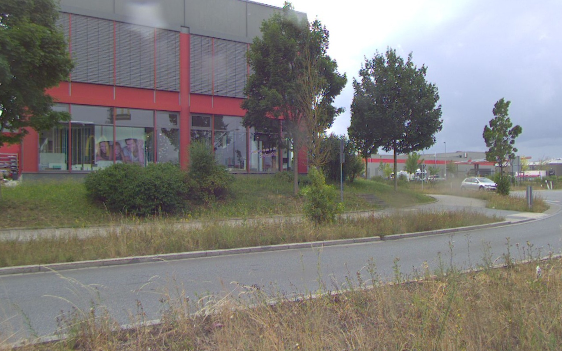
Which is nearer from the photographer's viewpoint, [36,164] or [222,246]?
[222,246]

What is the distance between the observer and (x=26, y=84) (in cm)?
1303

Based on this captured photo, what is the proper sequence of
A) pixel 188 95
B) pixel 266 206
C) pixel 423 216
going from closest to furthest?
pixel 423 216 → pixel 266 206 → pixel 188 95

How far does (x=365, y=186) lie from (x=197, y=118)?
1316 cm

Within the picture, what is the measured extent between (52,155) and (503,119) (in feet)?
87.7

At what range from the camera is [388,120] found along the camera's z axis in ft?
77.7

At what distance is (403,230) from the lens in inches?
501

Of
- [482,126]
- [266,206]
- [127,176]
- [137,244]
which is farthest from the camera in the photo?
[482,126]

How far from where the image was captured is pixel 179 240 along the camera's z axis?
30.4 ft

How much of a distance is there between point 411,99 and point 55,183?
18086 mm

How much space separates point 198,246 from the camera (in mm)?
9328

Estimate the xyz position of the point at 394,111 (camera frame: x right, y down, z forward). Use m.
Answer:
(6.12, -3.35, 23.73)

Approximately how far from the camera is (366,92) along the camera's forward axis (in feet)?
84.2

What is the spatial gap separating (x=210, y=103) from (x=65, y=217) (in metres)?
13.5

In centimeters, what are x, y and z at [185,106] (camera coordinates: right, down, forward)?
(-564, -392, 2493)

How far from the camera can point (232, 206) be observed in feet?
56.8

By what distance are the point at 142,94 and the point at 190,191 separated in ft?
29.3

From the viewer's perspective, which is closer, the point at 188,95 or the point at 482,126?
the point at 188,95

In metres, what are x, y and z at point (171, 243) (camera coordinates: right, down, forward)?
(-2.40, 1.43, 9.19)

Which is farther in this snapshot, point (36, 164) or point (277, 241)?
point (36, 164)

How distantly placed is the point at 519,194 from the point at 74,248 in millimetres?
22371

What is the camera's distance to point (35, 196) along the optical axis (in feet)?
50.0

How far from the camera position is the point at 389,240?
1135cm
